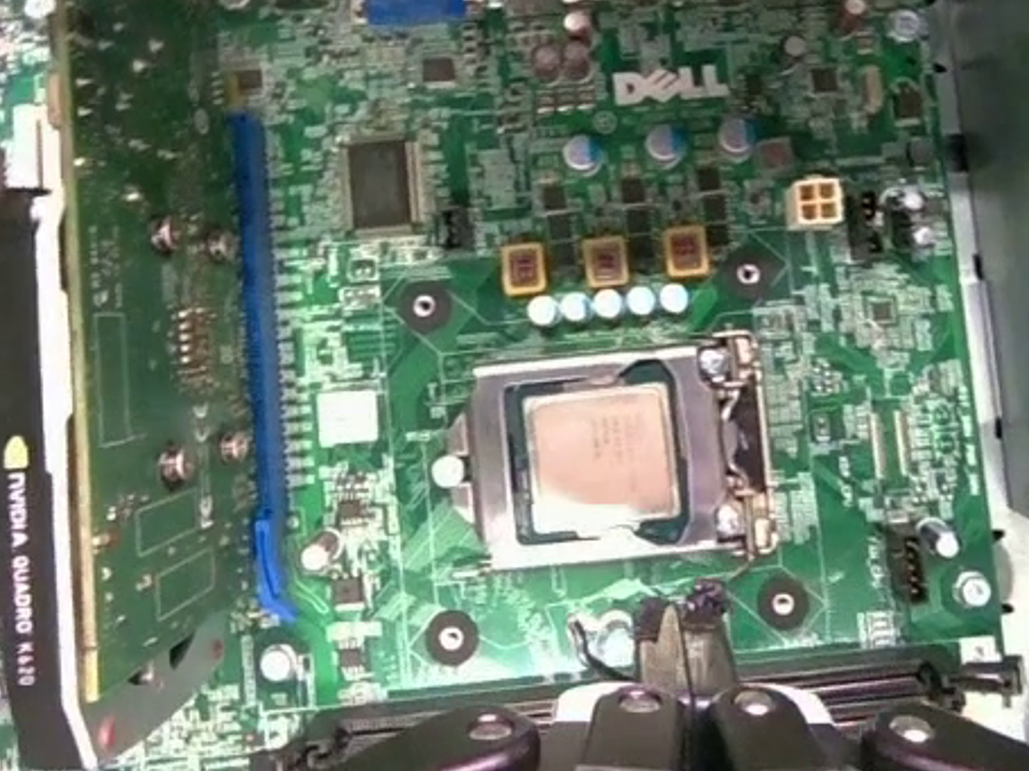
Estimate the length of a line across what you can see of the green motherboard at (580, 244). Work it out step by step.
True size: about 17.9 cm
Opposite edges: (78, 305), (947, 200)
Size in the image = sqrt((947 - 78)^2 + (305 - 200)^2) = 875 px
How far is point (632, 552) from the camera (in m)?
0.199
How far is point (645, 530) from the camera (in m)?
0.200
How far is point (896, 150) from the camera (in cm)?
21.2
